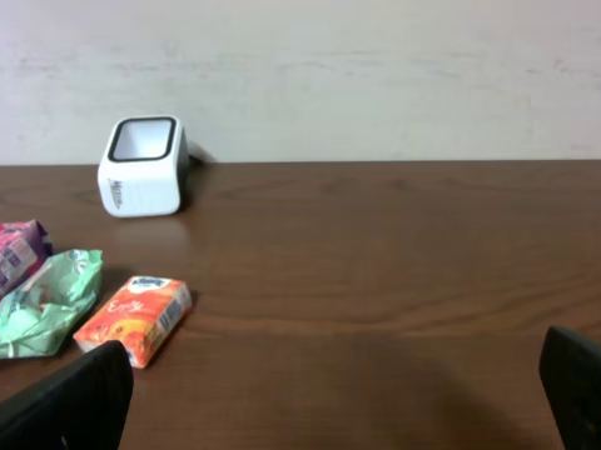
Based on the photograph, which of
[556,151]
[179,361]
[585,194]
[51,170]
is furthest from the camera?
[51,170]

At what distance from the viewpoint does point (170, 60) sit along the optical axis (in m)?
0.560

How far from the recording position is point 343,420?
0.259m

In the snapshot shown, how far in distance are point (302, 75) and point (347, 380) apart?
1.377 feet

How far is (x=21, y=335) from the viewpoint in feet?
0.959

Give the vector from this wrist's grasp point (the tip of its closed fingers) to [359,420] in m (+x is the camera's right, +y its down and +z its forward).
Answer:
(0.032, 0.091, 0.163)

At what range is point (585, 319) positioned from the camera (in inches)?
12.45

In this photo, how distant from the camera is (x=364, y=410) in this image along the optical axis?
26.3 centimetres

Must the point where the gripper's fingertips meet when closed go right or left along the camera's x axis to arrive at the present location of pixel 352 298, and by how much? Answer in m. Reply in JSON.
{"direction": "right", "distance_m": 0.040}

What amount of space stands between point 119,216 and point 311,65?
0.314 metres

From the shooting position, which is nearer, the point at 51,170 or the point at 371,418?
the point at 371,418

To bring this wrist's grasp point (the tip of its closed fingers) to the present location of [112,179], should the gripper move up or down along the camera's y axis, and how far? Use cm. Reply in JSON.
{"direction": "up", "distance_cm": 8.6}

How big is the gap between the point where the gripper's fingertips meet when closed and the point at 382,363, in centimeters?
21.8

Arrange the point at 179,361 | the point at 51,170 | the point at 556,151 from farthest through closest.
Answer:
1. the point at 51,170
2. the point at 556,151
3. the point at 179,361

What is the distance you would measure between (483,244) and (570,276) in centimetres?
8.4

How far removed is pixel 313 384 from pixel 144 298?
0.148 meters

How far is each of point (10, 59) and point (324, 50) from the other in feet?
1.402

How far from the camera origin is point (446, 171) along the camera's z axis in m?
0.571

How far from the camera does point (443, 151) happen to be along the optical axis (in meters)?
0.602

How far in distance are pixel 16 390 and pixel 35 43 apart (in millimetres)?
471

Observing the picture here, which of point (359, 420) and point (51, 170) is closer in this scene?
point (359, 420)

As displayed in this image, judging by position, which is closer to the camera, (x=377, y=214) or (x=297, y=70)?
(x=377, y=214)

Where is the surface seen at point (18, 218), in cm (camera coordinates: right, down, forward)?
(-34.1, -0.8, 51.2)

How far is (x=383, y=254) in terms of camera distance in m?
0.408

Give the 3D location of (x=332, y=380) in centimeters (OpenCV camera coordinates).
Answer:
(2.3, 11.0, 28.5)

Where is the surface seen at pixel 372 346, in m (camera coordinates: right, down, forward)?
(0.056, 0.093, 0.308)

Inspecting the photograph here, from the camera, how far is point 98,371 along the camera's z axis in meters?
0.086
